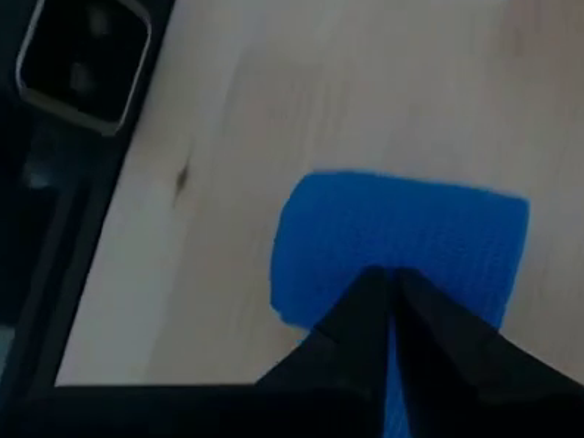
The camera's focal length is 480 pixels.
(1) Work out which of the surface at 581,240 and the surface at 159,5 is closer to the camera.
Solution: the surface at 581,240
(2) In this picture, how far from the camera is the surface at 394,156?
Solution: 151 millimetres
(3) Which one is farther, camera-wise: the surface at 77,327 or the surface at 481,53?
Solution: the surface at 77,327
